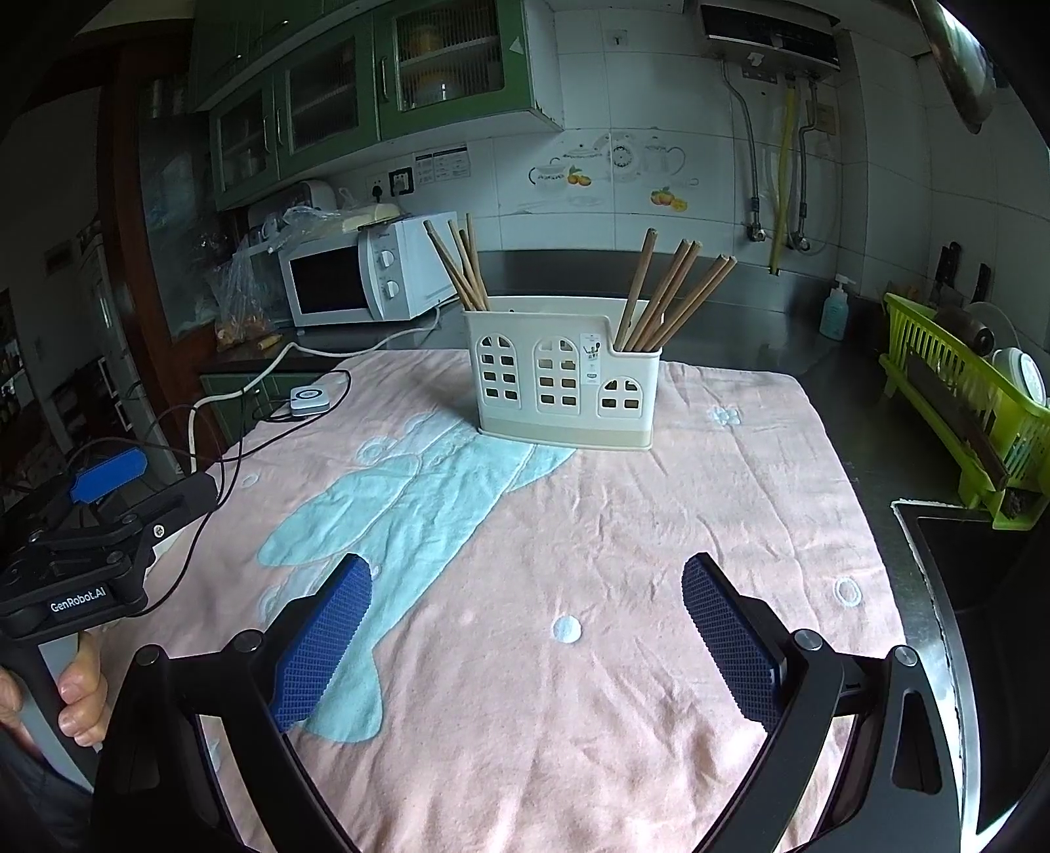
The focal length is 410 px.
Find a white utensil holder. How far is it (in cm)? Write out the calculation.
Pixel: (552, 380)
Edges: (472, 371), (658, 373)
Apparent span = √((658 - 472)² + (373 - 371)²) = 186 px
Physical span ≈ 18.9 cm
Depth = focal length · physical span / apparent span = 410 · 18.9 / 186 = 41.7 cm
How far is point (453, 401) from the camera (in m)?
0.531
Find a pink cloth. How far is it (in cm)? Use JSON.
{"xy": [516, 739], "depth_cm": 19.0}
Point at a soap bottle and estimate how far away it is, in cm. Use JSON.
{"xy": [837, 306], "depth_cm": 71.4}
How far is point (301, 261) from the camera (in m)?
0.885
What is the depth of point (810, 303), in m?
0.870
